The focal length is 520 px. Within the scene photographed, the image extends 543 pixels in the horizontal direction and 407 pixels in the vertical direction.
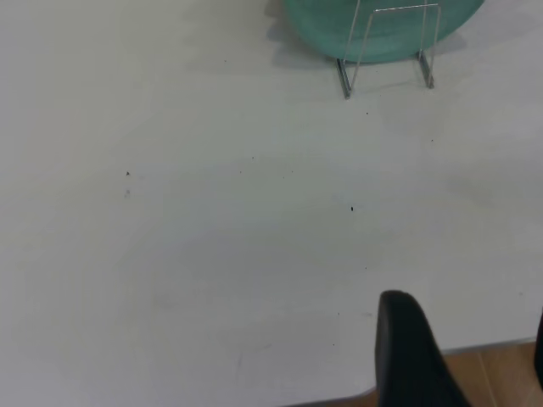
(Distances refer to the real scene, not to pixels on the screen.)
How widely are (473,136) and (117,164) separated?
1.115 feet

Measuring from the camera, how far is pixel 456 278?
43.4 centimetres

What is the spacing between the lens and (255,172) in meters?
0.490

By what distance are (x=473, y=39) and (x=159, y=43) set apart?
1.098 ft

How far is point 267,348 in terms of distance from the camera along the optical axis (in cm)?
41.6

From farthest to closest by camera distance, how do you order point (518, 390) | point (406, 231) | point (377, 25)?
1. point (377, 25)
2. point (406, 231)
3. point (518, 390)

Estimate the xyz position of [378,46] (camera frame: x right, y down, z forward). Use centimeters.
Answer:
(10.2, -16.5, 52.5)

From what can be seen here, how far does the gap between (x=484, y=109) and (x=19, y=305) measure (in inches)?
18.06

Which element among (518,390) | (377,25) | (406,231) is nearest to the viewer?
(518,390)

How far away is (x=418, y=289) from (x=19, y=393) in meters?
0.329

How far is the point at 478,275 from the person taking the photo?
0.434 metres

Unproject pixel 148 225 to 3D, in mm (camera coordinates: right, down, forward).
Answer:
(-117, 15, 471)

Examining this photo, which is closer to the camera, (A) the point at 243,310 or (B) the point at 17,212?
(A) the point at 243,310

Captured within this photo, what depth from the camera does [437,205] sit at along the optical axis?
1.525 ft

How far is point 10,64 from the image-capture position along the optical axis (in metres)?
0.566

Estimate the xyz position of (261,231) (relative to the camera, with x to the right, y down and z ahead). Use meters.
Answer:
(-0.014, 0.019, 0.463)

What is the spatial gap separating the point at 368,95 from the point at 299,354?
0.265 meters

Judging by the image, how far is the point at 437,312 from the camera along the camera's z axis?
42.2 cm

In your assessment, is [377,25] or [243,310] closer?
[243,310]

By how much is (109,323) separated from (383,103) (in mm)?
327

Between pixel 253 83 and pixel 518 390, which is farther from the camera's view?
pixel 253 83

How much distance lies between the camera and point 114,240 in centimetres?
46.6

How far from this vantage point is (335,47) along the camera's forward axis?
1.695 ft
